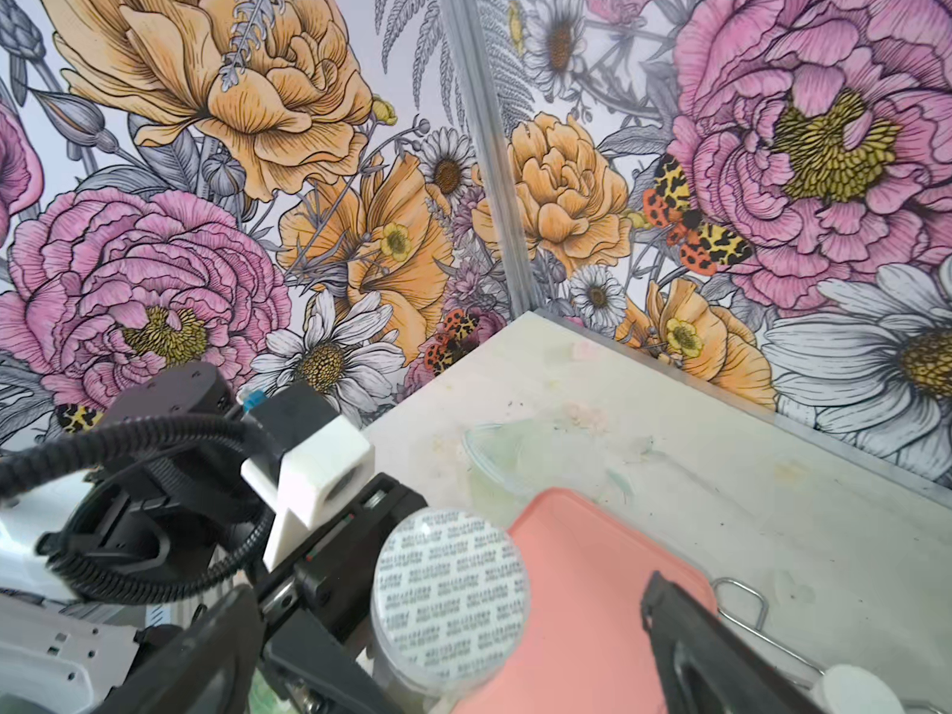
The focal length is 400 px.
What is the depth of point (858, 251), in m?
0.405
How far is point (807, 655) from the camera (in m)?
0.363
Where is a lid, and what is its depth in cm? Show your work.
Pixel: (449, 592)
Edges: (370, 603), (529, 603)
Apparent size = 529 - 370 = 159 px
Real size ≈ 5.1 cm
Depth = focal length * real size / apparent size = 400 * 5.1 / 159 = 12.8 cm
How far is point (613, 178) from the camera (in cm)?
59.2
